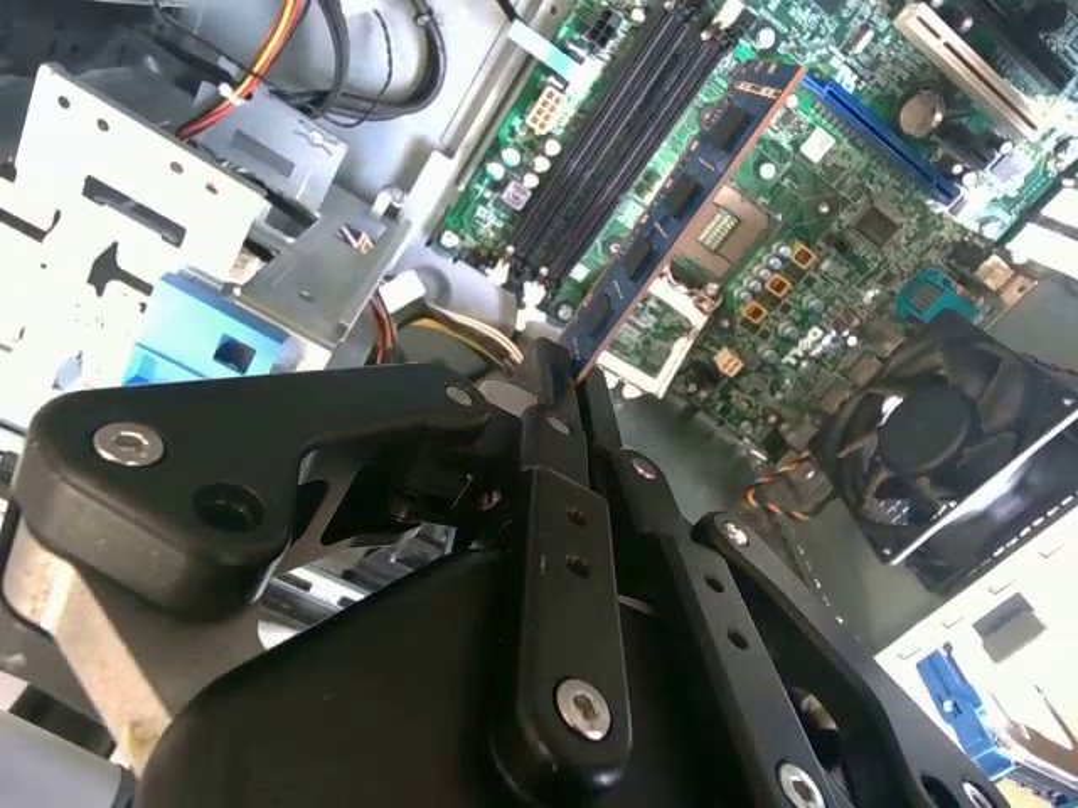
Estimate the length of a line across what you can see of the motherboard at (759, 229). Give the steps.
Physical size ≈ 29.3 cm
Edge pixels: (442, 229), (1014, 229)
Size in the image = 1014 - 442 = 572 px
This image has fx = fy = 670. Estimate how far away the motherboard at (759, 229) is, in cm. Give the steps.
Distance from the camera = focal length × physical size / size in the image = 670 × 29.3 / 572 = 34.3 cm
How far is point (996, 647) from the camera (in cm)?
32.1
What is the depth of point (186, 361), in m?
0.203
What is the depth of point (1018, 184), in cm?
32.7
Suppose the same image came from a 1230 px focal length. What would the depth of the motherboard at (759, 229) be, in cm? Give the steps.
Distance from the camera = focal length × physical size / size in the image = 1230 × 29.3 / 572 = 63.0 cm
